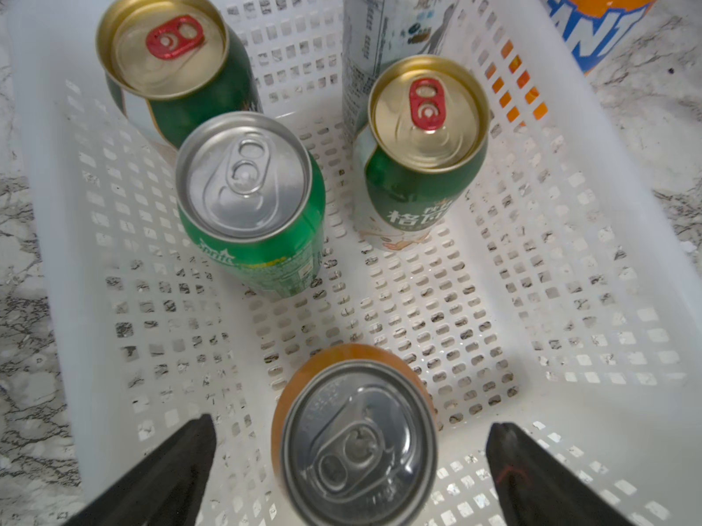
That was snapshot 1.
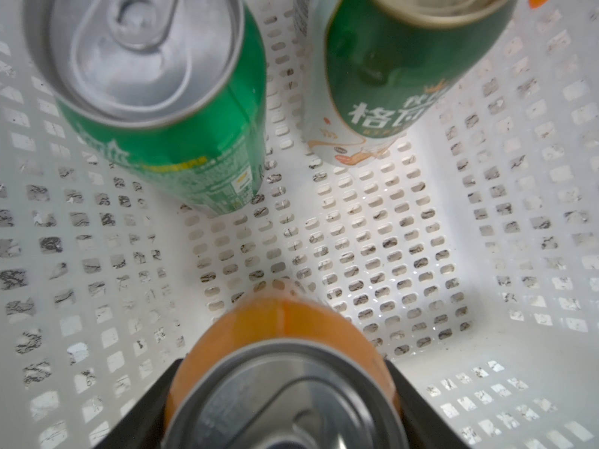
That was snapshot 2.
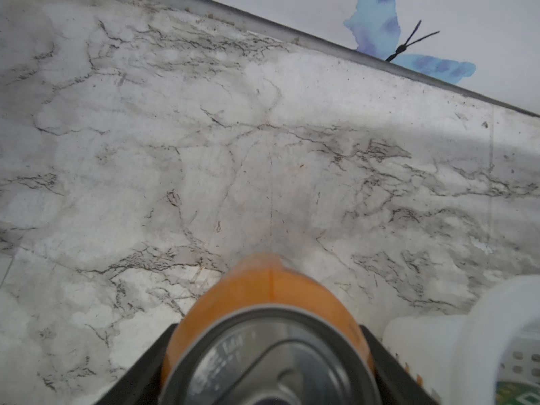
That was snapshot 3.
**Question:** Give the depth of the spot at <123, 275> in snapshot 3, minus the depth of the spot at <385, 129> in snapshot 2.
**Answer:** 45mm

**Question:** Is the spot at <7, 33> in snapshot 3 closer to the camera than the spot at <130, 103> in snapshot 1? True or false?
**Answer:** false

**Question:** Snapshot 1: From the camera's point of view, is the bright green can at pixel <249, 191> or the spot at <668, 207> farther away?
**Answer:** the spot at <668, 207>

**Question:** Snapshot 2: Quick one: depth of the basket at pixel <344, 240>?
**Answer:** 180mm

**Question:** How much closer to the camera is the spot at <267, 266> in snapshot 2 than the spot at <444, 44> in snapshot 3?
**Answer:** 27mm

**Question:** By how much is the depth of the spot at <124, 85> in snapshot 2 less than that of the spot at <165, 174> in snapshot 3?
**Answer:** 116mm

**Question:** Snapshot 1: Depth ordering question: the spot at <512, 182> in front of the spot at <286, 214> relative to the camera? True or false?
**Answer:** false

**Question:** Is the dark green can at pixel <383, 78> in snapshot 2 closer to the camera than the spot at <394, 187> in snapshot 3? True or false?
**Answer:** true

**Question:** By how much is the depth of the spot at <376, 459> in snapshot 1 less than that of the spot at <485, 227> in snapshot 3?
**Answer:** 98mm

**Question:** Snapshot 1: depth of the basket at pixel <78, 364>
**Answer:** 112mm

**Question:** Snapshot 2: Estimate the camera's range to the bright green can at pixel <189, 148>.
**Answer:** 68mm

